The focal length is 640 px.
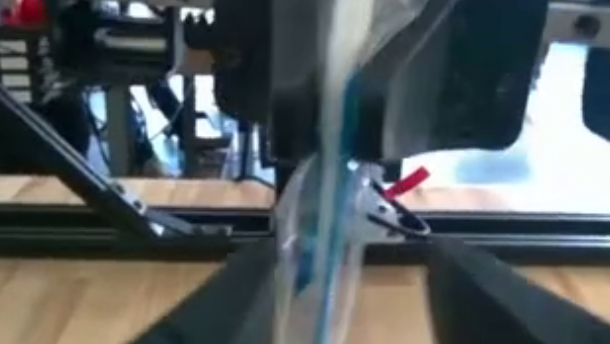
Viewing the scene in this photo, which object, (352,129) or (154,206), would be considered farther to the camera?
(154,206)

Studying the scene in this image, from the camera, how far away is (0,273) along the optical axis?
1.694 ft

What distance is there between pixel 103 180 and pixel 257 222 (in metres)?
0.138

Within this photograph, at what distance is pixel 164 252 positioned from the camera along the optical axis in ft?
1.777

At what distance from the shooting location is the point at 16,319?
1.508 feet

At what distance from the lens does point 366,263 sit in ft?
1.780

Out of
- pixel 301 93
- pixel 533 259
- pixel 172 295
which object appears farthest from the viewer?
pixel 533 259

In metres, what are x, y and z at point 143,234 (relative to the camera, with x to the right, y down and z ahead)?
(-0.135, 0.052, 0.538)

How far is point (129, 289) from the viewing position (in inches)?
19.70

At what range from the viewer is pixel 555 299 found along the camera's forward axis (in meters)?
0.081

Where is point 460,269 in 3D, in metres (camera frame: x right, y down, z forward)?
(0.022, 0.014, 0.090)

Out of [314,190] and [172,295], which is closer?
[314,190]

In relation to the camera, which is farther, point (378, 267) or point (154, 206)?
point (154, 206)

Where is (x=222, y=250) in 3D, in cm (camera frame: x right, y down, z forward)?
(-7.0, 6.5, 54.4)

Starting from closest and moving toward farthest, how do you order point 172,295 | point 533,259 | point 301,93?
point 301,93
point 172,295
point 533,259

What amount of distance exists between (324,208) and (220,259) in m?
0.451

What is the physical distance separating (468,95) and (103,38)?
0.351 feet

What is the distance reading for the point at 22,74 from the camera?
5.282 feet

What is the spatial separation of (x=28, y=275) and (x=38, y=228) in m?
0.057

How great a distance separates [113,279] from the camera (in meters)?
0.515

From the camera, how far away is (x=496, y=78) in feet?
0.505

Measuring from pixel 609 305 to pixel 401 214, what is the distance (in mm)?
182

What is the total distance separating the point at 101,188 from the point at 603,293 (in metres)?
0.410
